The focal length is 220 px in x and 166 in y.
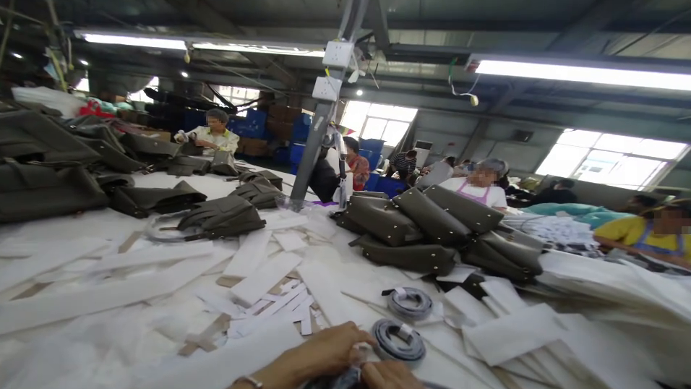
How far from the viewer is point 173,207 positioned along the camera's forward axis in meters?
0.853

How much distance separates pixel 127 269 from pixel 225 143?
2104 mm

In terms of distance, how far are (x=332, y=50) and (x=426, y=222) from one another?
80.1 centimetres

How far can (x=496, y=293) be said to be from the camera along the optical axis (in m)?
0.591

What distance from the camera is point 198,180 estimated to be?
1.305 meters

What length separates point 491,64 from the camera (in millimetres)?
1049

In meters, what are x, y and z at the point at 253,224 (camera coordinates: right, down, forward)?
(-0.288, 0.123, 0.675)

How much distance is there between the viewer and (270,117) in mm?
7178

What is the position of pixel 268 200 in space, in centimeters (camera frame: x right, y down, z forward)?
(-39.2, 4.2, 109.4)

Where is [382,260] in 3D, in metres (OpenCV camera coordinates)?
(0.114, 0.281, 0.725)

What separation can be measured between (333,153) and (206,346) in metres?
0.836

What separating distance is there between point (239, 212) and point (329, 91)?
0.617m

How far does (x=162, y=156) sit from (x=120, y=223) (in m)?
0.836

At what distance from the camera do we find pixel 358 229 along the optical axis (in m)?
0.855

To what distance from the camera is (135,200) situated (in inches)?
28.22

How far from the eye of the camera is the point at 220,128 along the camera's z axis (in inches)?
83.67

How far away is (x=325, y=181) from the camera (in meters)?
0.863

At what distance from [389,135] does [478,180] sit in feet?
21.024
